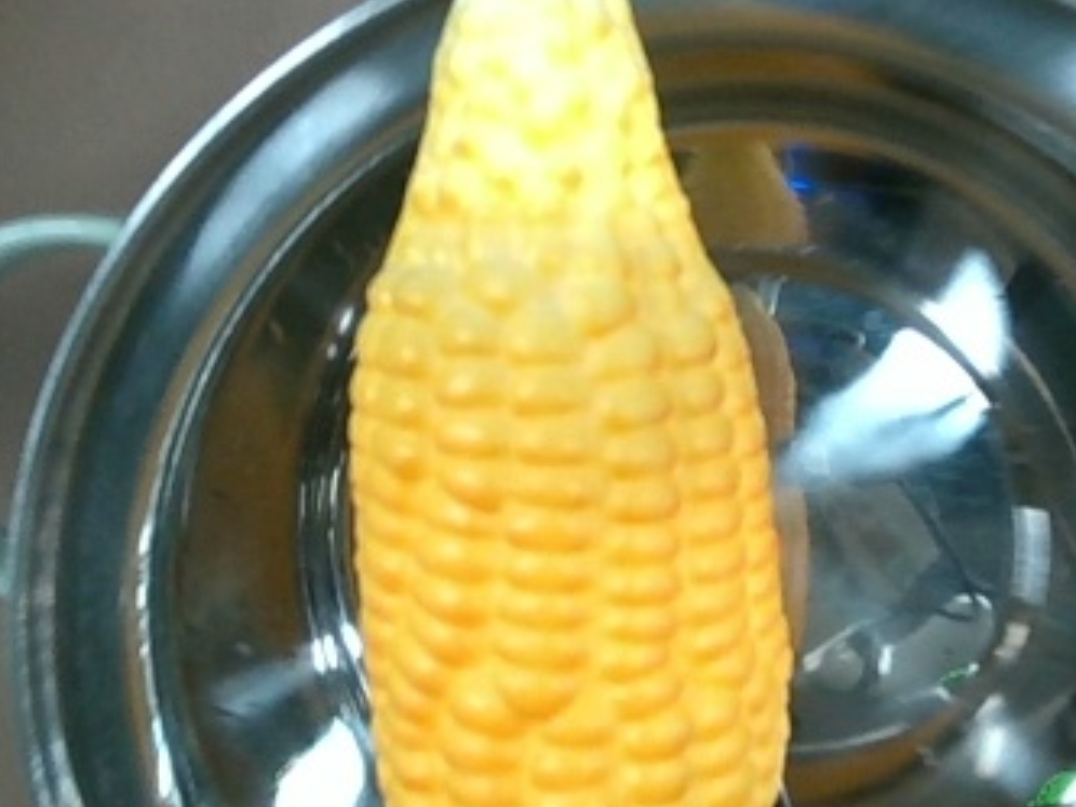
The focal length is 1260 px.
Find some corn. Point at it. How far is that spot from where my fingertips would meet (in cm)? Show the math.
Where the fingertips would meet: pixel (602, 798), depth ≈ 16.4 cm
Corn: pixel (565, 546), depth ≈ 11.8 cm
Forward = object depth - fingertip depth = 11.8 - 16.4 = -4.6 cm
Right of the fingertips ≈ 0.0 cm
Down from the fingertips ≈ -4.1 cm
Straight-line distance = √(forward² + right² + down²) = √((-4.6)² + 0.0² + (-4.1)²) = 6.2 cm
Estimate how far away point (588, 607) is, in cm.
11.9
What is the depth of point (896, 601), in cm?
25.2
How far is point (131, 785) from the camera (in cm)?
20.1
